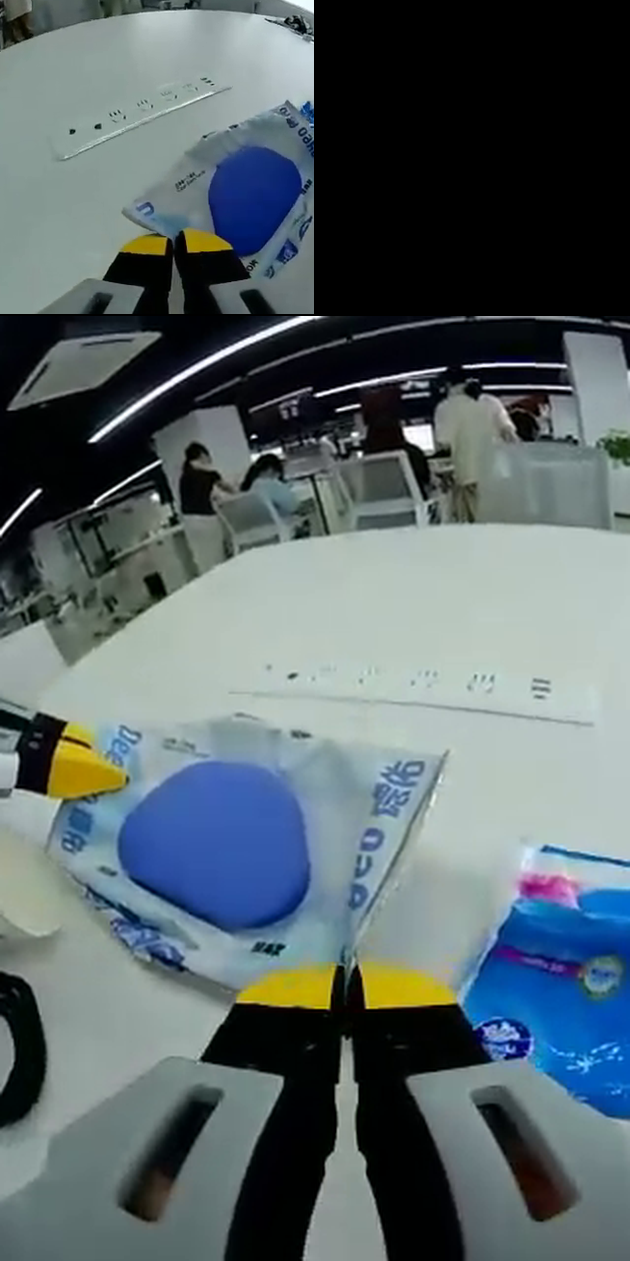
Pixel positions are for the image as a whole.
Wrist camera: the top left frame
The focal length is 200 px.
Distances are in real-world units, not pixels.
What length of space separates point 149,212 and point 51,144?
0.17 m

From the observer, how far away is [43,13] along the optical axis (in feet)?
2.83

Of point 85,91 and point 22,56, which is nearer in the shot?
point 85,91

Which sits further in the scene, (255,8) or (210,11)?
(255,8)

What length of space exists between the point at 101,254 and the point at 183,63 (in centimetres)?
34.6

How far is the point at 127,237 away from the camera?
160 millimetres

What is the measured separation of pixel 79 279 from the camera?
13.4 centimetres

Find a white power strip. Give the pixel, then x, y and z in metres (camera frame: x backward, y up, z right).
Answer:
(137, 110), at (-0.264, 0.062, -0.027)

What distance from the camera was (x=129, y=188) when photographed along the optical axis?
191mm

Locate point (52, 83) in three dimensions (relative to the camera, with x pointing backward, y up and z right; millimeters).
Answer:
(-309, 125, -188)

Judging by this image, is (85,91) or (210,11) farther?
(210,11)

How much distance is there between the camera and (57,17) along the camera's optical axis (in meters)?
0.92

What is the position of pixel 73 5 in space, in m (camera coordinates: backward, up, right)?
(-0.922, 0.918, -0.552)

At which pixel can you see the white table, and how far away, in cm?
(6, 192), 17.7 cm

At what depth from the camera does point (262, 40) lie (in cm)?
54.3

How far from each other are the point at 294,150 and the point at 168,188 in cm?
13.7

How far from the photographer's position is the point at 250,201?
0.438 ft

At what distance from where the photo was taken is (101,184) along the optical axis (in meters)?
0.19

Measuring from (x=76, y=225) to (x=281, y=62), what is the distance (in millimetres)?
569
